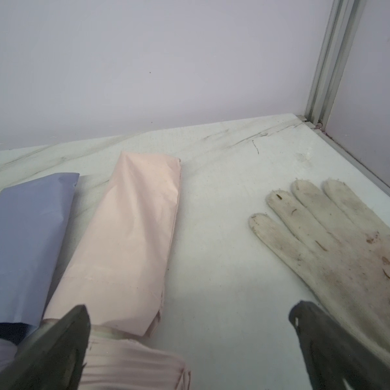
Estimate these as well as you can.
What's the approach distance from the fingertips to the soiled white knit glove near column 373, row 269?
Along where the gripper points, the separation between its tips and the soiled white knit glove near column 373, row 269 is 70 mm.

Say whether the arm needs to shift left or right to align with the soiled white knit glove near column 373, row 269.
To reach the soiled white knit glove near column 373, row 269, the hand has to go right.

